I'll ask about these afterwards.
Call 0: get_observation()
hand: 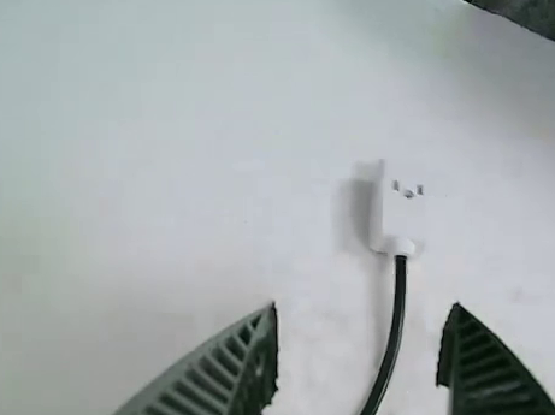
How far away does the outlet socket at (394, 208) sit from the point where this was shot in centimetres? Roughly 24.1 cm
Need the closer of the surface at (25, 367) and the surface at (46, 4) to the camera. The surface at (25, 367)
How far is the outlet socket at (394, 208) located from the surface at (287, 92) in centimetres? Roughly 8.8 cm
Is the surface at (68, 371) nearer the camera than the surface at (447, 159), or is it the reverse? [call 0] The surface at (68, 371)
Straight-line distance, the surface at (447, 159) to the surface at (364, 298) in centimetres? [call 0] Roughly 9.3 cm
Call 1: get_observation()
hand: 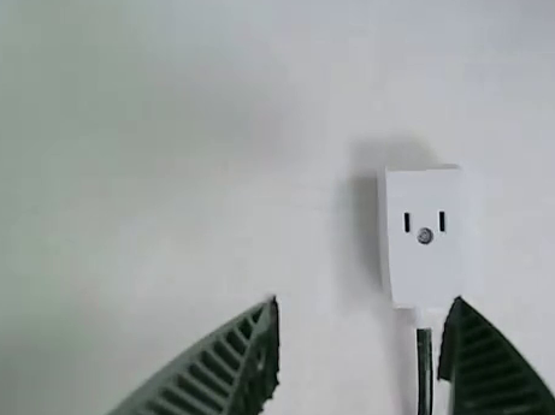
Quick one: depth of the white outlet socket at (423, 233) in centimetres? Roughly 17.7 cm
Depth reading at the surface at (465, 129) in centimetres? Roughly 18.2 cm
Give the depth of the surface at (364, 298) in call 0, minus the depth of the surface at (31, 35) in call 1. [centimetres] 3.3 cm
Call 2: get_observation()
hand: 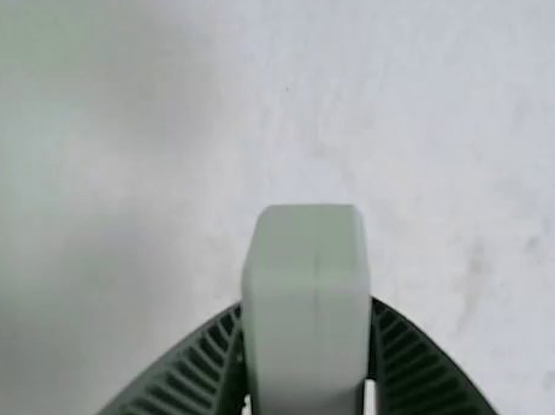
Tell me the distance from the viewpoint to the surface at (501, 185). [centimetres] Roughly 17.9 cm
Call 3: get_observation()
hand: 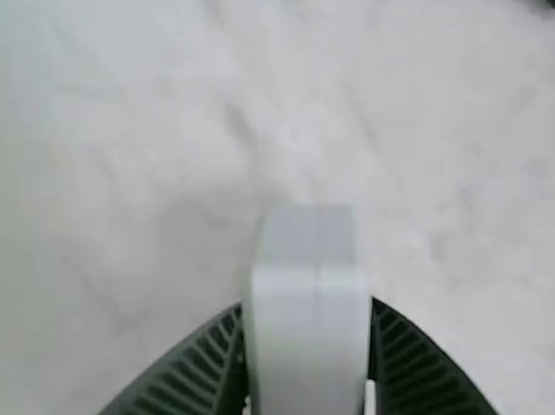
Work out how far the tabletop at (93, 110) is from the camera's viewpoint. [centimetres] Roughly 12.5 cm
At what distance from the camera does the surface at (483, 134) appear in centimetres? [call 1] Roughly 18.2 cm
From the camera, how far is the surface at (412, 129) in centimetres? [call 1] Roughly 18.4 cm
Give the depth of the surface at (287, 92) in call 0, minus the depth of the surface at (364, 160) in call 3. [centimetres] 16.1 cm
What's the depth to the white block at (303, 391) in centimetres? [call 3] Roughly 10.5 cm
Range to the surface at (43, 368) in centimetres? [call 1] Roughly 19.5 cm
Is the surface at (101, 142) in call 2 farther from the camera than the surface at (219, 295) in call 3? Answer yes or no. Yes
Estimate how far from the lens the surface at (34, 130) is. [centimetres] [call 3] Roughly 12.8 cm
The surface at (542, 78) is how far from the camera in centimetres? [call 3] Roughly 11.4 cm
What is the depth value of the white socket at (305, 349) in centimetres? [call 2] Roughly 10.1 cm
